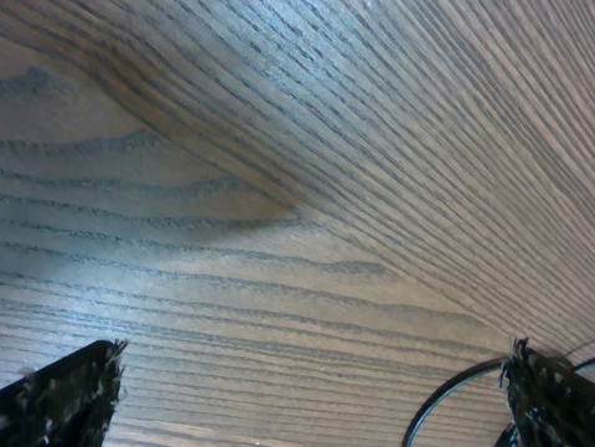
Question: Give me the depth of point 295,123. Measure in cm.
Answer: Roughly 14.3 centimetres.

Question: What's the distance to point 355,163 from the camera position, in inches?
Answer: Roughly 6.2 inches.

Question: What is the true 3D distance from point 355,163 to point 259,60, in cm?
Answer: Roughly 5.3 centimetres.

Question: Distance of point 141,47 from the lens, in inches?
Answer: Roughly 4.7 inches.

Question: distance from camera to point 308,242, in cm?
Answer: Roughly 16.9 centimetres.

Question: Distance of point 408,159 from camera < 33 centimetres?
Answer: Yes.

